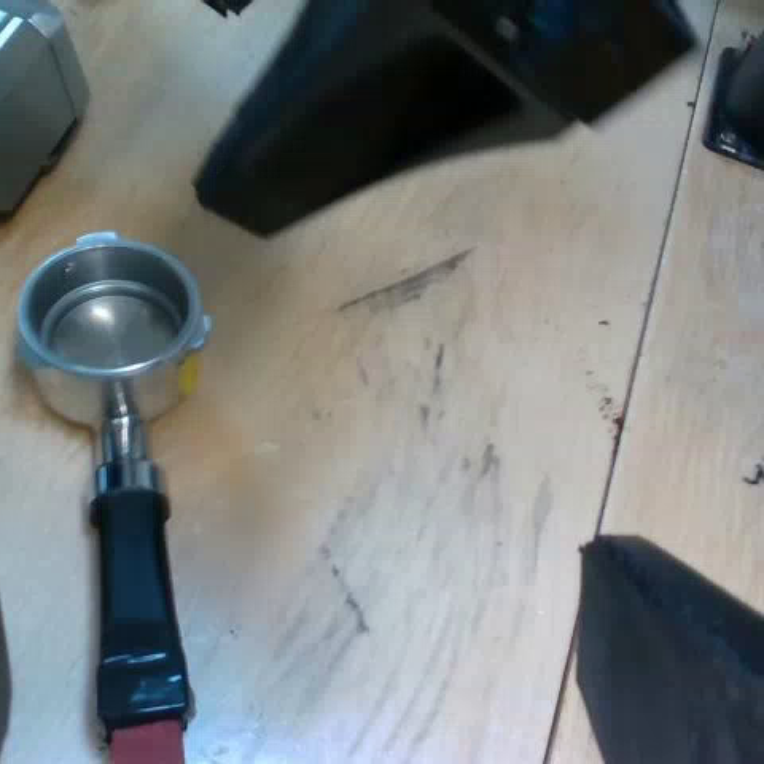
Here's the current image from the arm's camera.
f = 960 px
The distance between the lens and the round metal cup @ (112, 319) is 13.6 in.
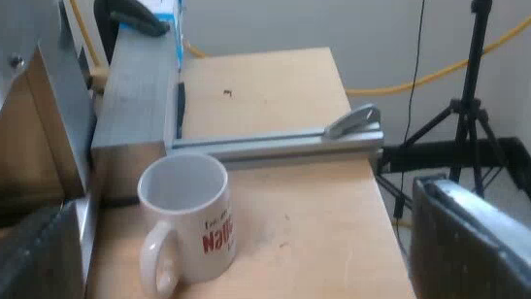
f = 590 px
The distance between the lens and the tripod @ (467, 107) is 51.0 in.
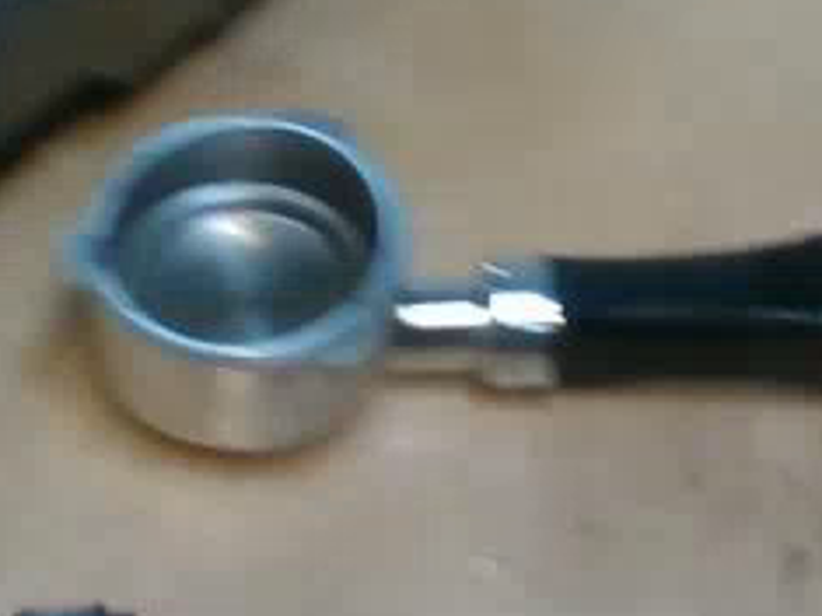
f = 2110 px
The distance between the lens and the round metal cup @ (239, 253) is 16.3 in.
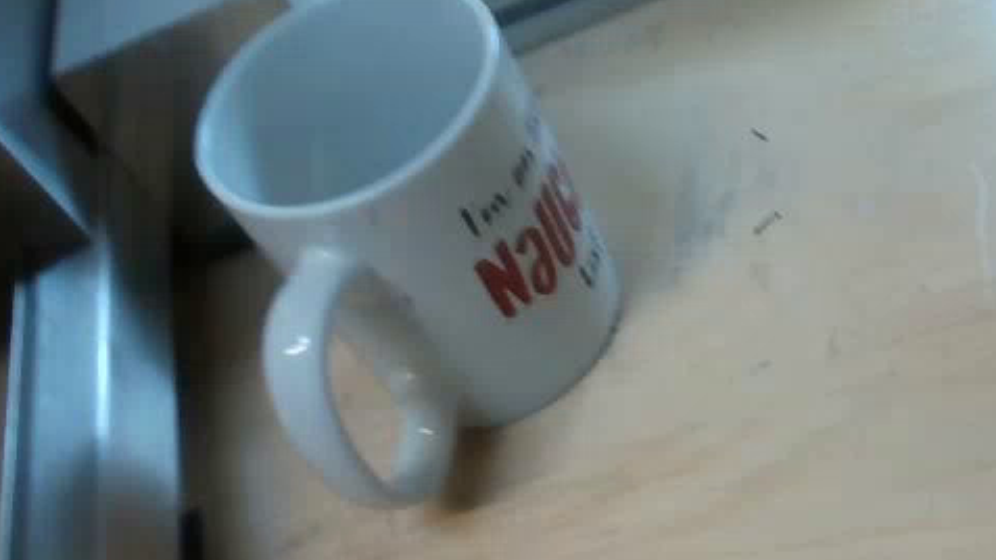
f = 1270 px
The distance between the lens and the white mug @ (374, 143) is 14.3 in.
